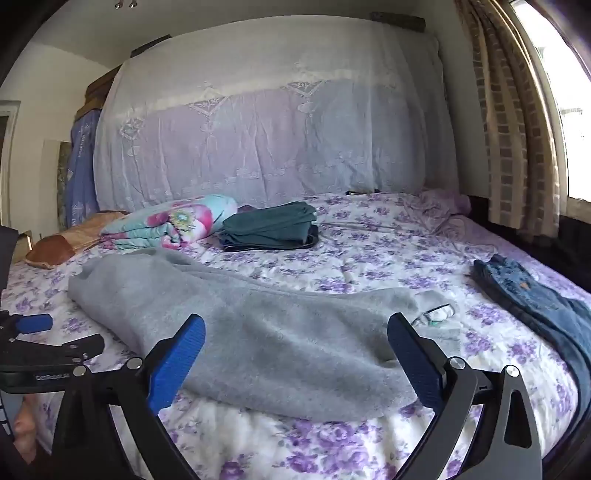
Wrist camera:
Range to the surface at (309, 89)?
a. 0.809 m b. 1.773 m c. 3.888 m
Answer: a
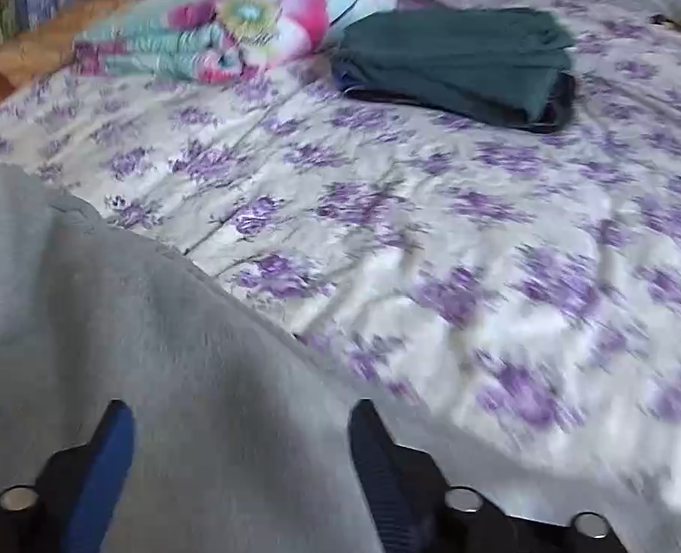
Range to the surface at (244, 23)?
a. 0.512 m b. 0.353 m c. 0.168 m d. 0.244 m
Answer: a
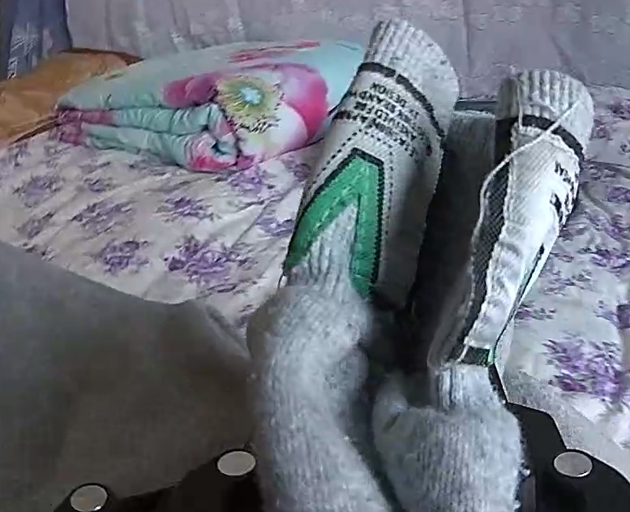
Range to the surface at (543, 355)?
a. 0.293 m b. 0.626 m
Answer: a
